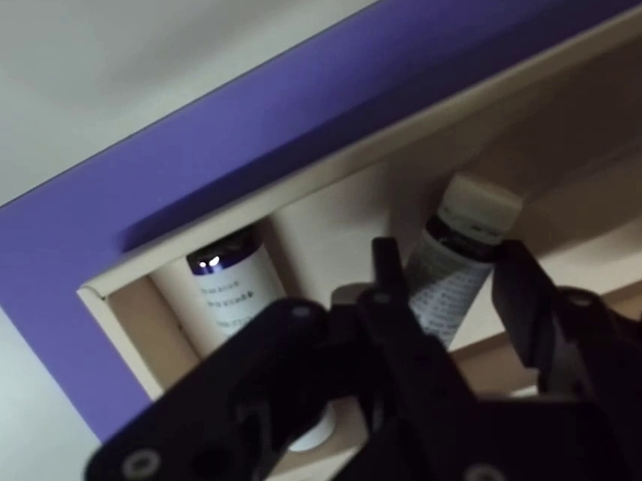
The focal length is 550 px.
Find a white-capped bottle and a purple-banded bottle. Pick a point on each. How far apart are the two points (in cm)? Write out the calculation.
White-capped bottle: pixel (449, 282), depth ≈ 15.9 cm
Purple-banded bottle: pixel (235, 282), depth ≈ 16.9 cm
Offset across the image ≈ 6.4 cm
Depth offset = 16.9 - 15.9 = 1.0 cm
Distance = sqrt(offset across the image^2 + depth offset^2) = sqrt(6.4^2 + 1.0^2) = 6.5 cm
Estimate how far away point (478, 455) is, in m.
0.07
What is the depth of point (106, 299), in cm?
17.3
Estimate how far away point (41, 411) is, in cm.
22.8
